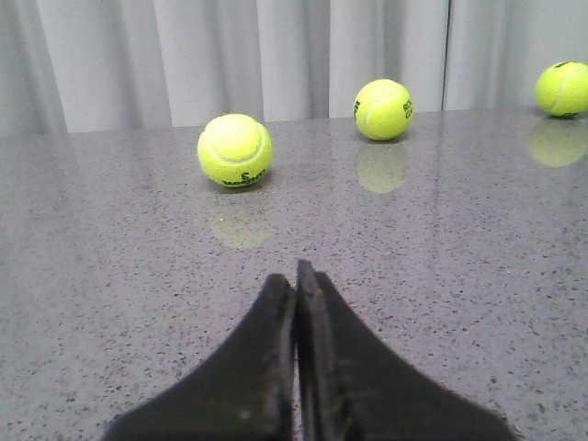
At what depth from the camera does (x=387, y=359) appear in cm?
7.3

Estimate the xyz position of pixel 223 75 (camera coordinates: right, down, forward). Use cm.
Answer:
(-10.3, -17.9, 65.1)

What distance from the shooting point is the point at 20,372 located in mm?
231

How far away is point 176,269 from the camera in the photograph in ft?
1.015

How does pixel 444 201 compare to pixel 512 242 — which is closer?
pixel 512 242

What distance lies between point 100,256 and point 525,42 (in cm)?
59.5

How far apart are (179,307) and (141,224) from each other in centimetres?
13.6

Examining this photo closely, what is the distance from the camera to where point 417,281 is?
0.877 feet

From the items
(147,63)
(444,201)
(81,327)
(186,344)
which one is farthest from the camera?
(147,63)

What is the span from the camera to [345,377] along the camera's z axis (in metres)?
0.067

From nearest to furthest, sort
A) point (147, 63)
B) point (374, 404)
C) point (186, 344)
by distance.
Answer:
point (374, 404) < point (186, 344) < point (147, 63)

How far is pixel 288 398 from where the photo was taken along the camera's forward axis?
2.73 inches

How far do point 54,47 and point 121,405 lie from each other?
57.4 centimetres

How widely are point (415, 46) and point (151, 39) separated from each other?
0.361 m

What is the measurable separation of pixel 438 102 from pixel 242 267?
1.483 feet

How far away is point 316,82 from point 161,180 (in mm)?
281

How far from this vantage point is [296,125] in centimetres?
63.0

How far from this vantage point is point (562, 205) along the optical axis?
0.336m

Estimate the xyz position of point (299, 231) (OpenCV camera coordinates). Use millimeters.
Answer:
(4, 24, 342)

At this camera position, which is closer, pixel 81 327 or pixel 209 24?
pixel 81 327

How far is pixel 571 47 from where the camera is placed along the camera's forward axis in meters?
0.609

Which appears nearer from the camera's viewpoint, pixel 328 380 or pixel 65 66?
pixel 328 380

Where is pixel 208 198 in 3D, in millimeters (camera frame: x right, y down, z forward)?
(-81, -1, 418)
